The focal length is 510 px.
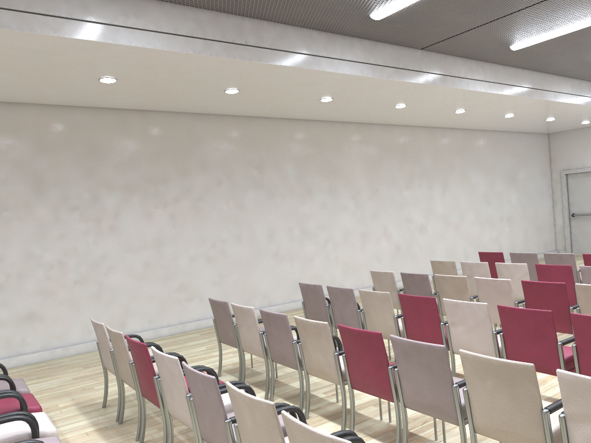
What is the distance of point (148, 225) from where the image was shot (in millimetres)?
7877

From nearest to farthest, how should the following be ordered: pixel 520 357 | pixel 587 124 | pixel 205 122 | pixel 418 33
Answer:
pixel 520 357, pixel 418 33, pixel 205 122, pixel 587 124

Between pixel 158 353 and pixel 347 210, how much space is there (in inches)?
283

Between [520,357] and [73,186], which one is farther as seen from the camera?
[73,186]

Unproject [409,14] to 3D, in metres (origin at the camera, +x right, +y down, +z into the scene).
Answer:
(1.35, -2.47, 6.07)

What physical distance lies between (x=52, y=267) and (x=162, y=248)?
1.59 m

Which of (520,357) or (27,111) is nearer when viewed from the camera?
(520,357)

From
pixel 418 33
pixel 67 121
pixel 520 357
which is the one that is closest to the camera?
pixel 520 357

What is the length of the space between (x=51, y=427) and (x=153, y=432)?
112cm

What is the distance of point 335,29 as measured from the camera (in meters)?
6.40

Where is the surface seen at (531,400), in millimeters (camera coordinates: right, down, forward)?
(1211, 915, 2628)

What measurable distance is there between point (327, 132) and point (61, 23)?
19.7 ft

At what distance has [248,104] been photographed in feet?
26.1

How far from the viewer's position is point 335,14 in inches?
232

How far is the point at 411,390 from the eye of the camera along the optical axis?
10.9 feet

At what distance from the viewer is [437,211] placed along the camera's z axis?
38.8 ft

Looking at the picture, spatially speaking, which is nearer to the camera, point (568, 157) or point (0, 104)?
point (0, 104)

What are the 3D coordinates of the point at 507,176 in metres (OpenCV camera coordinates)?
(5.59, -1.19, 13.49)

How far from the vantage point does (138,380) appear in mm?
4035

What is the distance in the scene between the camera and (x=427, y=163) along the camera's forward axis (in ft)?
38.3

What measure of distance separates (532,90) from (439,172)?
309 centimetres

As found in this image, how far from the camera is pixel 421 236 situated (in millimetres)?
11461

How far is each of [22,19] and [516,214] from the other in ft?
41.0
